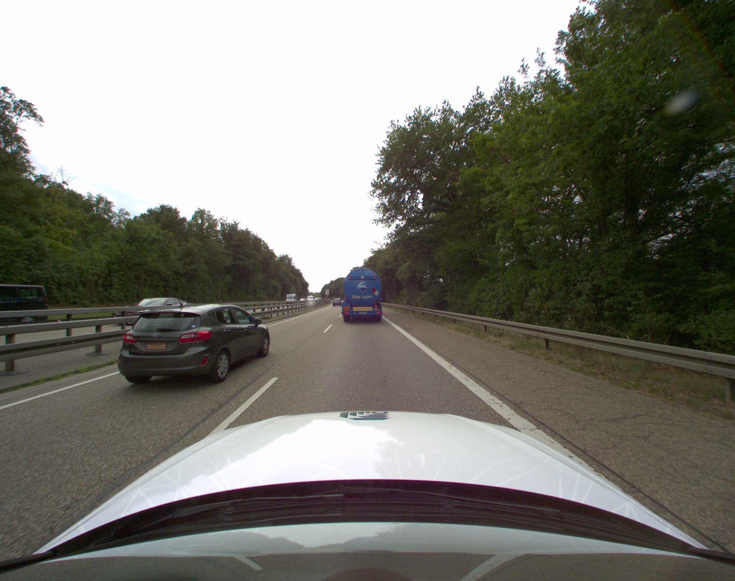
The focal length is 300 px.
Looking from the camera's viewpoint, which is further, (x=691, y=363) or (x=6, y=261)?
(x=6, y=261)

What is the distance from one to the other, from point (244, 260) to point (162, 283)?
877 inches

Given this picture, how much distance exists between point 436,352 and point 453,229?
59.8 ft

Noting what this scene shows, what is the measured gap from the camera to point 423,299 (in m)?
36.1

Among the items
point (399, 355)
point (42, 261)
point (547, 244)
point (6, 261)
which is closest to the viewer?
point (399, 355)

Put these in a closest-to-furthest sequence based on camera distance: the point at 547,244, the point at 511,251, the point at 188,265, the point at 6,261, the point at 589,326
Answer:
1. the point at 589,326
2. the point at 547,244
3. the point at 511,251
4. the point at 6,261
5. the point at 188,265

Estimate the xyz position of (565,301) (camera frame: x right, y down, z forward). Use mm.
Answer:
(7118, 396, 10956)

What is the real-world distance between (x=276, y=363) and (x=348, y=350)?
2369 millimetres

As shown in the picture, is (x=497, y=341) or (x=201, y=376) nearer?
(x=201, y=376)

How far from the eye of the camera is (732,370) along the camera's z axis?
4.07 metres

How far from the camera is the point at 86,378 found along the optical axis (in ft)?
19.4

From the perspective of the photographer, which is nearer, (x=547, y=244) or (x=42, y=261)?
(x=547, y=244)

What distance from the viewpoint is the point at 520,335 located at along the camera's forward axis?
1047 centimetres

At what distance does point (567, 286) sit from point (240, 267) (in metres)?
60.2

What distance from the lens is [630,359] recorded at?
6363 millimetres

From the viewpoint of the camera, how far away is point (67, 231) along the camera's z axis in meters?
27.2

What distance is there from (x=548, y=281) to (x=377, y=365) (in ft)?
29.0

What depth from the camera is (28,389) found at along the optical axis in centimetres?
509

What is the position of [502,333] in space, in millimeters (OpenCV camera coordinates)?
(4854, 1553, 10910)

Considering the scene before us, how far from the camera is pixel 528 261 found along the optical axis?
17406mm

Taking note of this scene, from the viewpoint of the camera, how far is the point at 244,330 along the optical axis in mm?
6766

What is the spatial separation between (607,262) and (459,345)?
500cm

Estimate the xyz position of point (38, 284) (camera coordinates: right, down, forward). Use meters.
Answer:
(-25.09, -0.41, 22.22)
